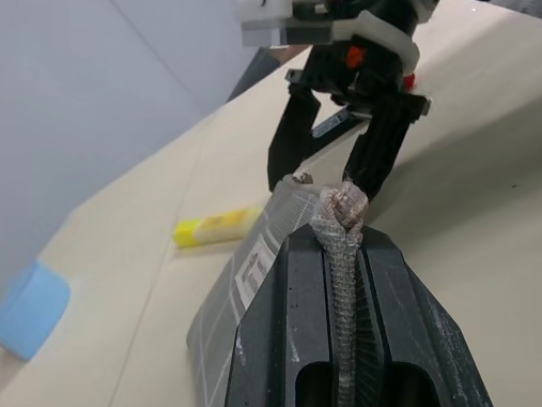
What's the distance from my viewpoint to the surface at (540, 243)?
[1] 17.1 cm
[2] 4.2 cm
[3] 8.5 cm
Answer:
1
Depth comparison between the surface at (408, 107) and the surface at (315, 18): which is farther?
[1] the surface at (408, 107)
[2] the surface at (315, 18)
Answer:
1
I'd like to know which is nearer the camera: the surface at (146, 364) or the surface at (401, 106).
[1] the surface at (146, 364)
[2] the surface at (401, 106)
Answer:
2
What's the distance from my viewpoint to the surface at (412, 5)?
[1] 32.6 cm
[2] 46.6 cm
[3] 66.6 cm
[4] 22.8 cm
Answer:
4
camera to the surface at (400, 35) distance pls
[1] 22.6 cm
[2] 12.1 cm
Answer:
1
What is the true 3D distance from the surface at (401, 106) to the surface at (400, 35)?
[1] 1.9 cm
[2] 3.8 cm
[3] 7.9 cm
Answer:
2
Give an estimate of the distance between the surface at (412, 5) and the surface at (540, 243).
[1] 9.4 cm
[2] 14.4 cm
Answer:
2
